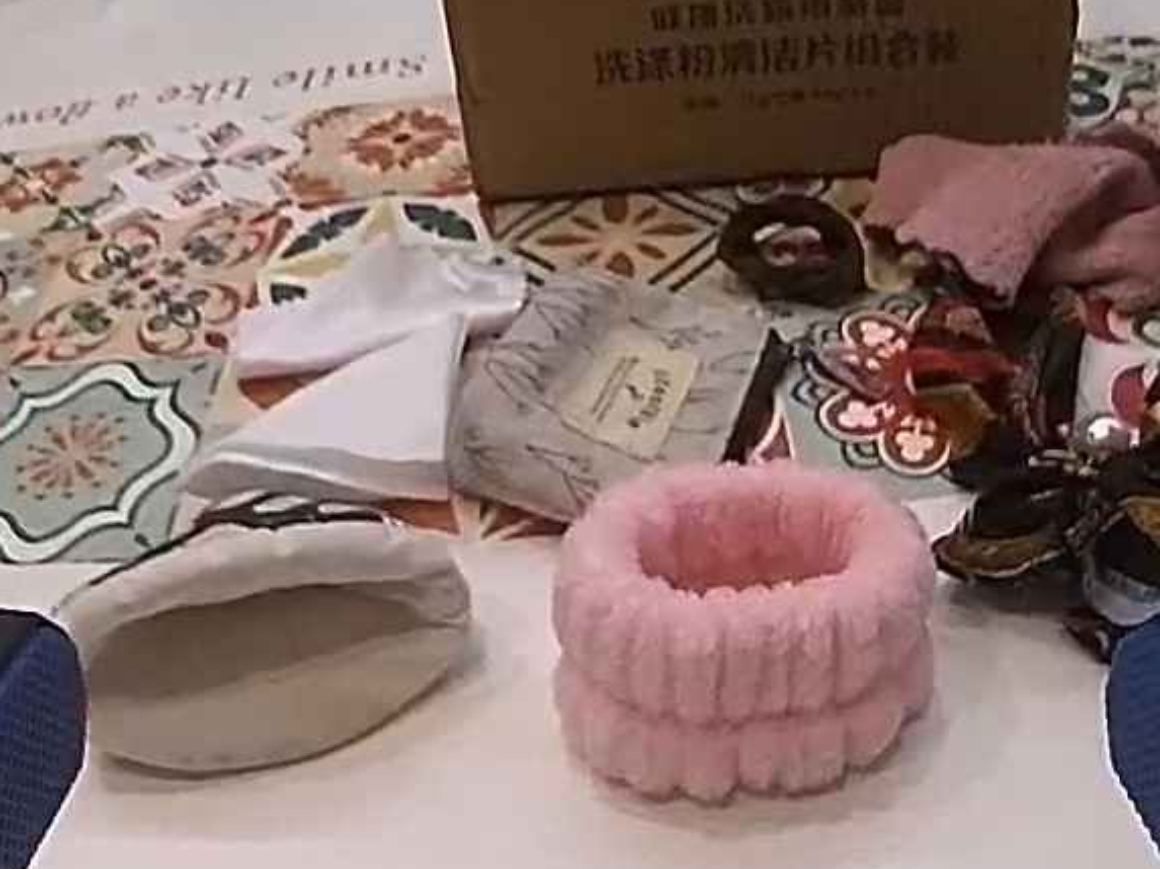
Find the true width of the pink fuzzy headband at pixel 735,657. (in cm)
8.0 centimetres
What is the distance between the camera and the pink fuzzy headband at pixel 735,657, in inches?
9.4 inches
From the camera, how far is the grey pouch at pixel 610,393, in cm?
35.8 centimetres
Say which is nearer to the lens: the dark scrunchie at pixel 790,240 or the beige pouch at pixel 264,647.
the beige pouch
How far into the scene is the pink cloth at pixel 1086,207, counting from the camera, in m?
0.395 metres
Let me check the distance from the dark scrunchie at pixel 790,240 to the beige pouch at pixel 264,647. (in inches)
9.5 inches
